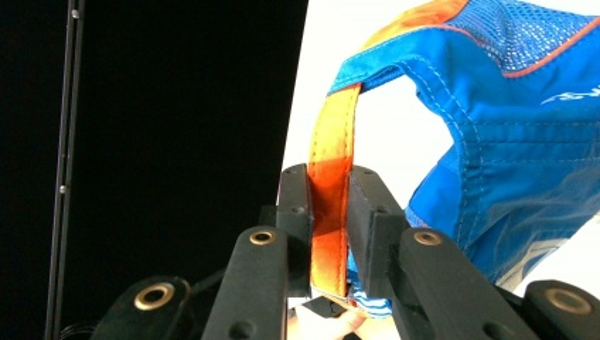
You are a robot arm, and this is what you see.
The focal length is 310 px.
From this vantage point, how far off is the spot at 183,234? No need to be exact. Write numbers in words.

One hundred twenty-four centimetres.

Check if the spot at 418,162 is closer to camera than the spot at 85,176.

Yep.

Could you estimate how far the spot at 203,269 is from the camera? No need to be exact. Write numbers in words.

One hundred thirty-three centimetres.

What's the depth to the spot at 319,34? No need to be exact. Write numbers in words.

Fifty-seven centimetres.

